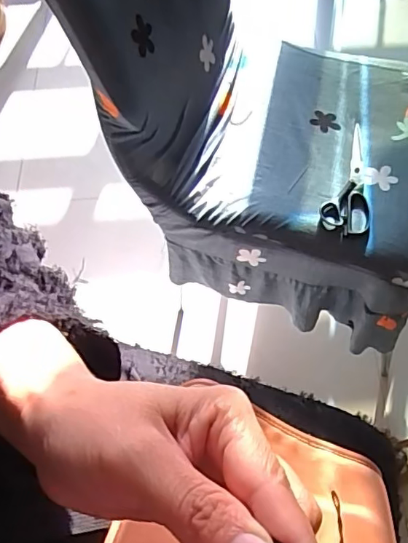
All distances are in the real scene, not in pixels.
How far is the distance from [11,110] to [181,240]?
38.39 inches

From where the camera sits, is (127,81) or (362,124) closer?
(127,81)

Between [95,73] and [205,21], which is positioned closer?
[95,73]

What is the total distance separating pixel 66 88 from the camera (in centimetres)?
146.5

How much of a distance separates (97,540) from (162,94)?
54.7cm

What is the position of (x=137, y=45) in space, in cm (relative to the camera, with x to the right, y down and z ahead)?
(-7.4, -26.3, 63.1)

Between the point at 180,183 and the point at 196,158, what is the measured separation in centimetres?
5.0

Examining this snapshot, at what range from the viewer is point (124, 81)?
2.076 ft

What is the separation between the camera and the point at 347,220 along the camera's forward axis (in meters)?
0.71

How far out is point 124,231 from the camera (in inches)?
50.77

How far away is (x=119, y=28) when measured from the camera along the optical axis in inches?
23.78

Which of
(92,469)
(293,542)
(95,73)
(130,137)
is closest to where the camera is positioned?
(293,542)

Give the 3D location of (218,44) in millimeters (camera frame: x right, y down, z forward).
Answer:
(26, -345, 803)

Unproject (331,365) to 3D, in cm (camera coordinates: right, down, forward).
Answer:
(27.9, 20.5, 109.4)

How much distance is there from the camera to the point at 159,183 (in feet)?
2.48

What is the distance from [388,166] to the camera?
30.02 inches

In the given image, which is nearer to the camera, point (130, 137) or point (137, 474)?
point (137, 474)

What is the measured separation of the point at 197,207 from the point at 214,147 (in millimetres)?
110

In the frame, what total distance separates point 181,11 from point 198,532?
2.345 feet

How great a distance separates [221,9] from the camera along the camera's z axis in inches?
30.77

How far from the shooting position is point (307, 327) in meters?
0.89

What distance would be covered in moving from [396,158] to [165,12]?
1.265ft

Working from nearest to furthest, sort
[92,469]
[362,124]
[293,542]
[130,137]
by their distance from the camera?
[293,542] < [92,469] < [130,137] < [362,124]
